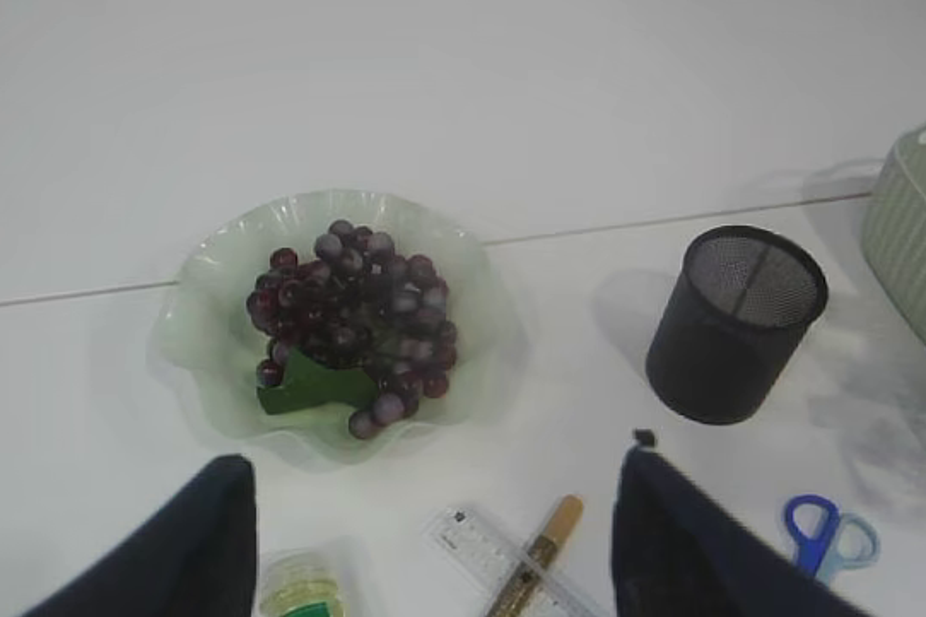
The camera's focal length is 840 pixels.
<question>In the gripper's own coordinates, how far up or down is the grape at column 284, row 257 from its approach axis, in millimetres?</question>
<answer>108 mm down.</answer>
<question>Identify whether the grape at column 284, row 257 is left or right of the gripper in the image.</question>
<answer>Left.</answer>
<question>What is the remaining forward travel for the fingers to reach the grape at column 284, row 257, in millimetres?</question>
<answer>Roughly 425 mm.</answer>
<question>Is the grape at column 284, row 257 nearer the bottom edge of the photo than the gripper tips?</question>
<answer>No.</answer>
